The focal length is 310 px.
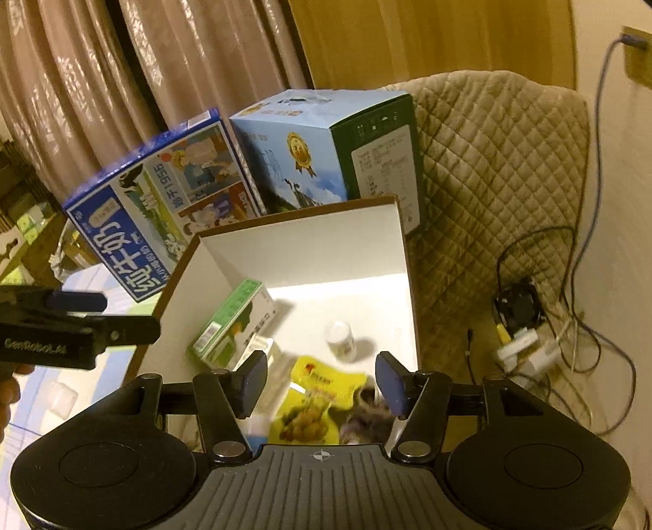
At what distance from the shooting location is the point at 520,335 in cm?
55.8

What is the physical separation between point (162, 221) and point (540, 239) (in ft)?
2.277

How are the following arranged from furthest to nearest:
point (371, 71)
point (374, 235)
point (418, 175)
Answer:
point (371, 71) → point (418, 175) → point (374, 235)

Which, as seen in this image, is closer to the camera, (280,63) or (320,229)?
(320,229)

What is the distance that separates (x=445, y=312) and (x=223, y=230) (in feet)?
1.671

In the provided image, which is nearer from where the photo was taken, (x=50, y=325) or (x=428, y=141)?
(x=50, y=325)

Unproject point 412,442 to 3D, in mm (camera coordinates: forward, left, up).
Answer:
(58, -19, -38)

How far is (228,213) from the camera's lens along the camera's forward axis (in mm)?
475

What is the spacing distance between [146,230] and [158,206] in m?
0.045

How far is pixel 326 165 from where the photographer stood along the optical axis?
328 mm

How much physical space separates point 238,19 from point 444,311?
1.297 meters

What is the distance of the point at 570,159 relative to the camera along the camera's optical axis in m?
0.435

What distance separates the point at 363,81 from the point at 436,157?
0.170 m

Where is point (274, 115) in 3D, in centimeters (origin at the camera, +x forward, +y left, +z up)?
(37.5, 6.6, 19.4)

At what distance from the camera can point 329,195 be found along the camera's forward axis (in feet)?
1.181

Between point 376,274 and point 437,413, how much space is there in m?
0.331

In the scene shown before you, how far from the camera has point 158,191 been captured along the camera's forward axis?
0.408 meters

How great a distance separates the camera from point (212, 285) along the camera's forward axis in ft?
1.290

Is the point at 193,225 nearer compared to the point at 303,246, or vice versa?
the point at 303,246

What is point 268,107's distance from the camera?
1.393ft

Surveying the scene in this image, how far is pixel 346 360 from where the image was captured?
32.2 centimetres

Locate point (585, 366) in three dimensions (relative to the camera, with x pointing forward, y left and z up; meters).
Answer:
(0.495, -0.575, -0.213)

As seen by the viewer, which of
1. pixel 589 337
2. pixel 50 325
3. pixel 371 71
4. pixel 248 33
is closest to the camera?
pixel 50 325
